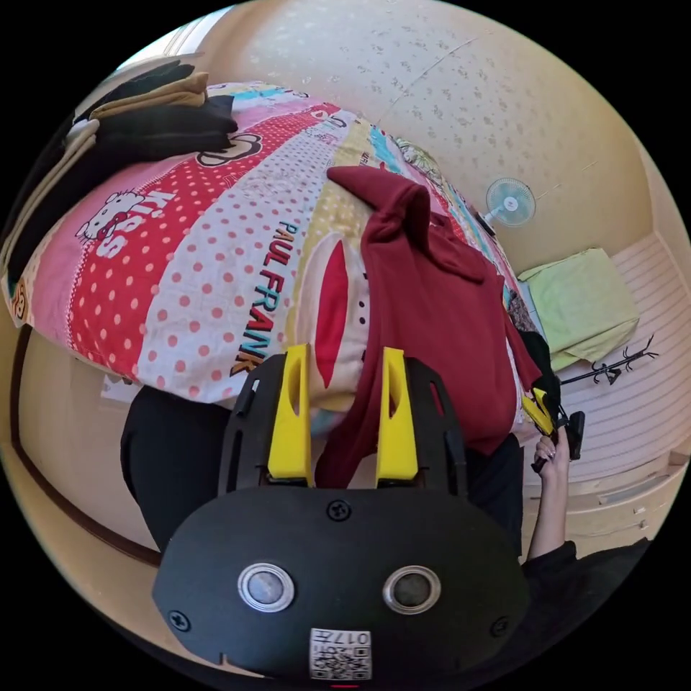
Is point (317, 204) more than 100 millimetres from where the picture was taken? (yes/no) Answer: Yes
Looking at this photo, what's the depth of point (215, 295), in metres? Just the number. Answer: 0.153
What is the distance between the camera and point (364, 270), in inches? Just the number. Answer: 10.5
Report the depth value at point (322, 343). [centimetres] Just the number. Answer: 19.9
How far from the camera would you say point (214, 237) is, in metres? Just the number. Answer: 0.162
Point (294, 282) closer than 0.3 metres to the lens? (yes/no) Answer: Yes
